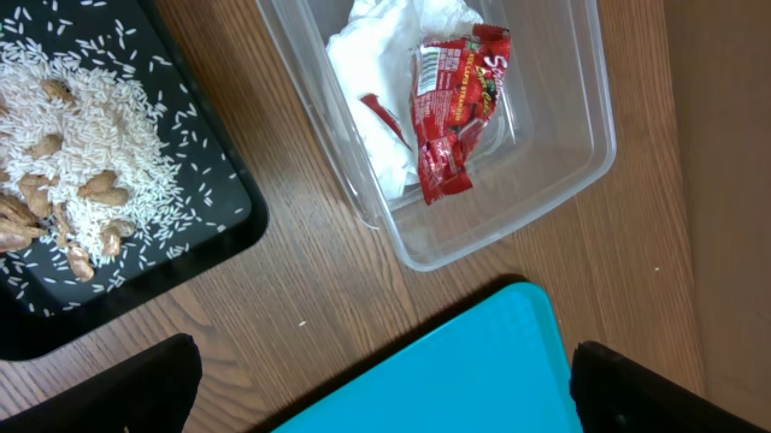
What's the lateral misalignment of the black tray at pixel (74,308) relative to the jaws in mm? Use a full sentence. Answer: For the fingers to line up with the black tray at pixel (74,308), the hand should shift 222mm to the left.
Measured only along the gripper's pointing direction, how far away from the fingertips is the black tray at pixel (74,308) in mm? Use a full sentence. Answer: The forward offset of the black tray at pixel (74,308) from the gripper's fingertips along the gripper's axis is 146mm.
